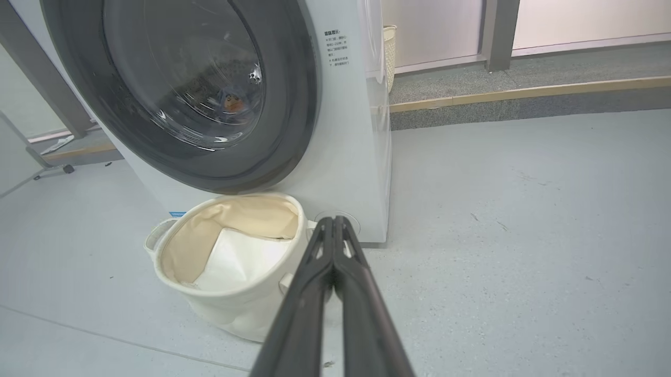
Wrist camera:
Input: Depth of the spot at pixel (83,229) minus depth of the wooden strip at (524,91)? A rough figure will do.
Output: Roughly 7 in
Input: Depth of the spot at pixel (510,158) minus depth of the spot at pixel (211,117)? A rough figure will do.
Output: Roughly 9 in
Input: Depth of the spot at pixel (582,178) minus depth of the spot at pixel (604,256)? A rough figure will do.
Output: Roughly 7 in
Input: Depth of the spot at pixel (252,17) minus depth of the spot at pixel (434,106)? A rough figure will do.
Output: Roughly -26 in
